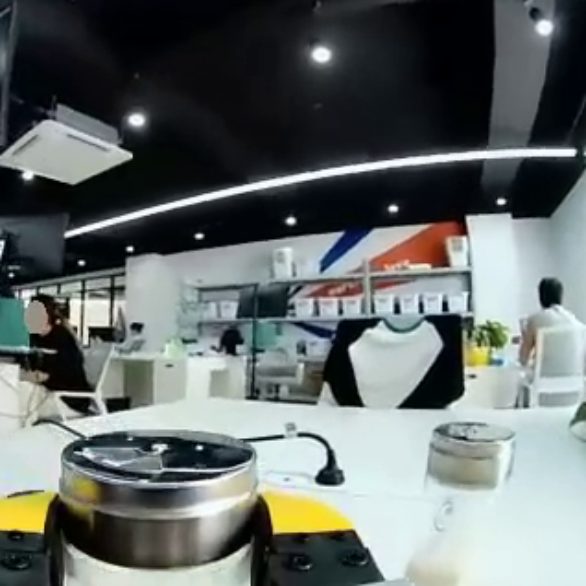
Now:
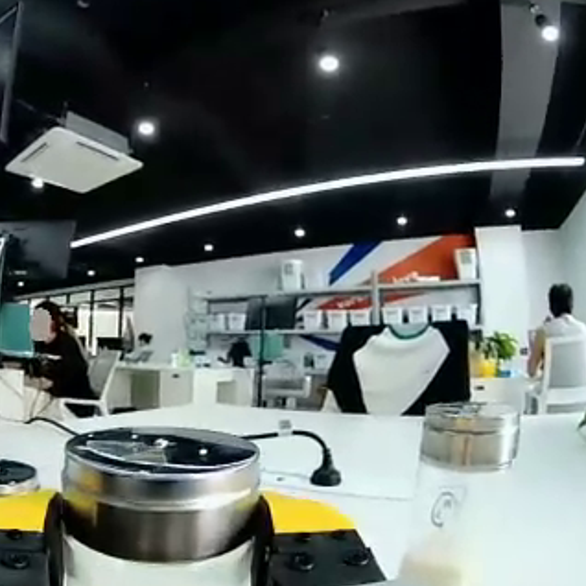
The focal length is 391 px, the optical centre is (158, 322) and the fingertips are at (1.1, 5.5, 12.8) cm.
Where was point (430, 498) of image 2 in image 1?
[433, 506]
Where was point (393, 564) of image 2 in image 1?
[396, 562]
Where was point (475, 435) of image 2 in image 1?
[476, 460]
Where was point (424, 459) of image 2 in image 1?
[430, 476]
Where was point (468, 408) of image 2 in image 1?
[469, 430]
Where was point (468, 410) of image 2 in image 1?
[470, 433]
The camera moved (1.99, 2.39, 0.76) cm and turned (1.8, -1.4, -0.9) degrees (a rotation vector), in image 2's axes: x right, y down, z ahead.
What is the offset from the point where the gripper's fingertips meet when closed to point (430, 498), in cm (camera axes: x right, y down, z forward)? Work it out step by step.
Match in image 1: (433, 506)
Lens distortion: too large to triangulate
Depth by eye ~ 13.4 cm
Right of the camera ~ 12.5 cm
Down from the camera ~ 8.1 cm
Offset = (right, down, depth) - fingertips = (12.5, 8.1, 13.4) - (1.1, 5.5, 12.8) = (11.4, 2.6, 0.6) cm
Would the fingertips close on that exact spot? no
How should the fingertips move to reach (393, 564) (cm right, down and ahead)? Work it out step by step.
Match in image 1: (396, 562)
Lens distortion: too large to triangulate
Depth by eye ~ 19.5 cm
Right of the camera ~ 16.3 cm
Down from the camera ~ 16.8 cm
Offset = (right, down, depth) - fingertips = (16.3, 16.8, 19.5) - (1.1, 5.5, 12.8) = (15.2, 11.3, 6.7) cm
Would the fingertips close on that exact spot? no
